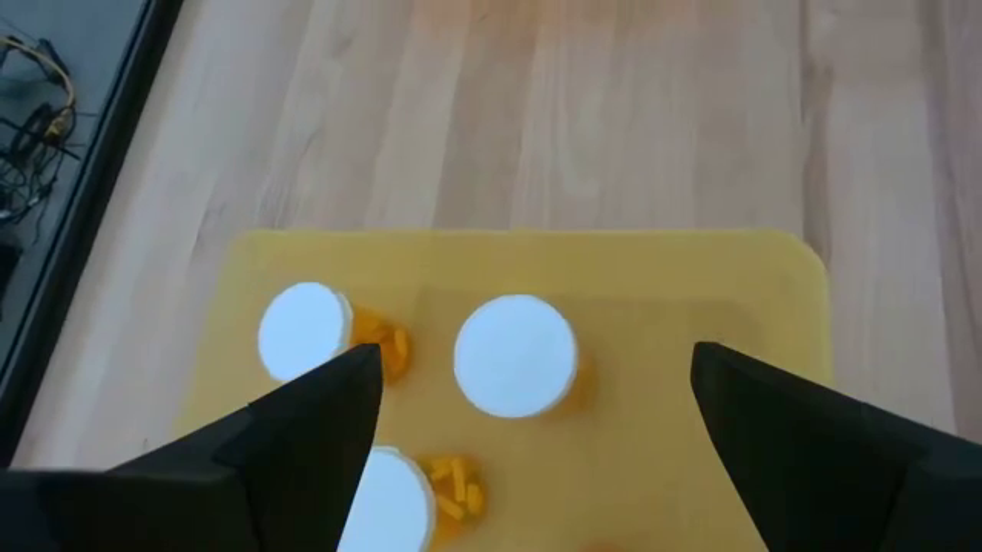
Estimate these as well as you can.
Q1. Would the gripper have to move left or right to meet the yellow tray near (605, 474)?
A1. right

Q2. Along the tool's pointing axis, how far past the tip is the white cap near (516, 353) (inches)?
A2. 2.4 inches

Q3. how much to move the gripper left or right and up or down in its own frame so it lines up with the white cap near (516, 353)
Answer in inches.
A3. left: 0.1 inches; down: 1.1 inches

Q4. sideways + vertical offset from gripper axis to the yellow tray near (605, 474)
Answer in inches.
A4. right: 1.5 inches; down: 3.9 inches

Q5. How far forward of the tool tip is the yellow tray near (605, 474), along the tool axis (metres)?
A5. 0.078 metres

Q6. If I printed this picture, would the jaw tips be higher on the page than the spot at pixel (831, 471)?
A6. yes

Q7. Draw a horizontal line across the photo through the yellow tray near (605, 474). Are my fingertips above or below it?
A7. above

